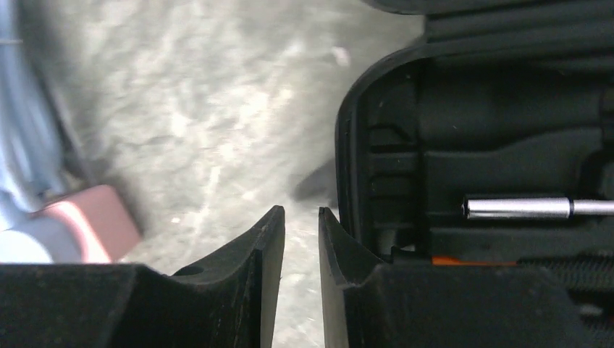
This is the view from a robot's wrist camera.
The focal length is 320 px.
**Question:** By how much should the gripper move forward to bring its tips level with the pink socket?
**Answer:** About 8 mm.

**Question:** How far is the pink socket laterally from where the fingertips are?
**Answer:** Left by 111 mm.

